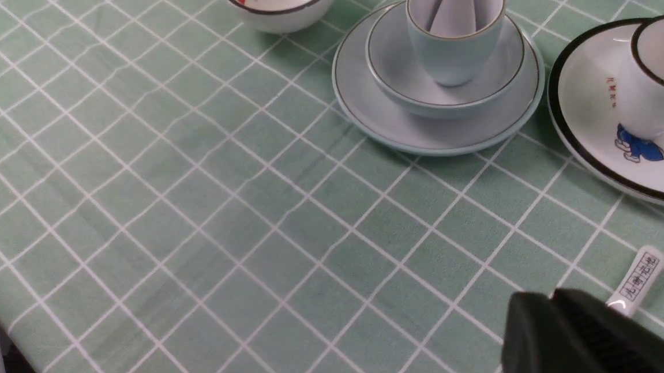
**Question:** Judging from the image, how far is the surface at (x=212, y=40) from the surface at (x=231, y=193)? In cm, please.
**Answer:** 18.3 cm

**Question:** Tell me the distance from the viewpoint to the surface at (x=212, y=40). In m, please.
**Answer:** 0.534 m

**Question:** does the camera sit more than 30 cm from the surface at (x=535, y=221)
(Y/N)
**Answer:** Y

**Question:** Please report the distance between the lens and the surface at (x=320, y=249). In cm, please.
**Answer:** 40.6 cm

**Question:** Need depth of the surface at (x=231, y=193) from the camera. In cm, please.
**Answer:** 44.0 cm

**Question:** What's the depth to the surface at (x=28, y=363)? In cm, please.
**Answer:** 38.7 cm

